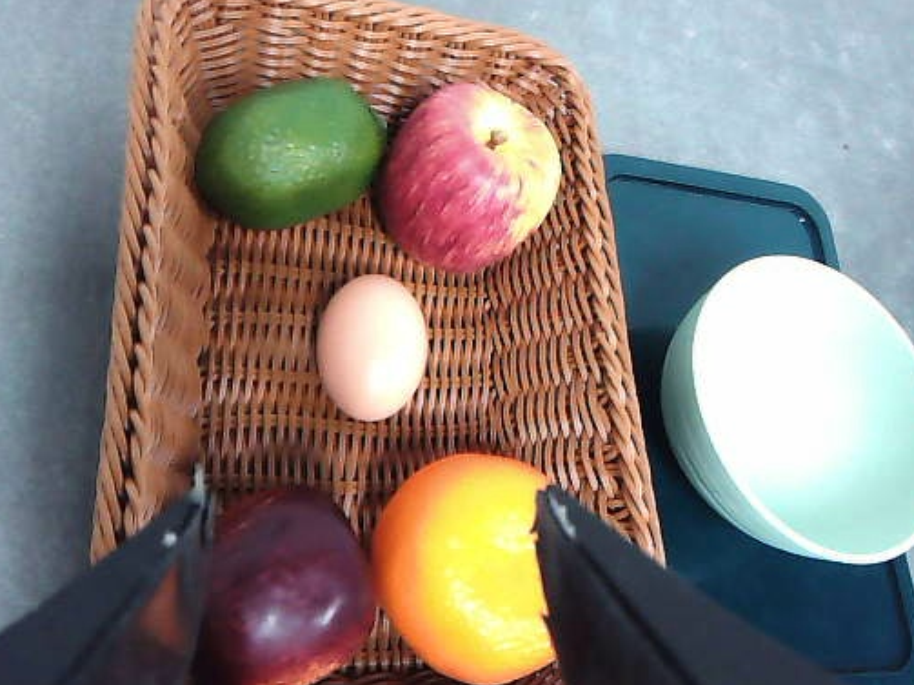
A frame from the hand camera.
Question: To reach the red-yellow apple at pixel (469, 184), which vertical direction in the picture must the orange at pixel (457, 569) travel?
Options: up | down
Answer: up

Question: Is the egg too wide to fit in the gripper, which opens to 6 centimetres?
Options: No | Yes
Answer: No

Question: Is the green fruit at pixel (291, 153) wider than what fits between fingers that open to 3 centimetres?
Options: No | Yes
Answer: Yes

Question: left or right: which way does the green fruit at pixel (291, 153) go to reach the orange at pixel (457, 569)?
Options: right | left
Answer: right

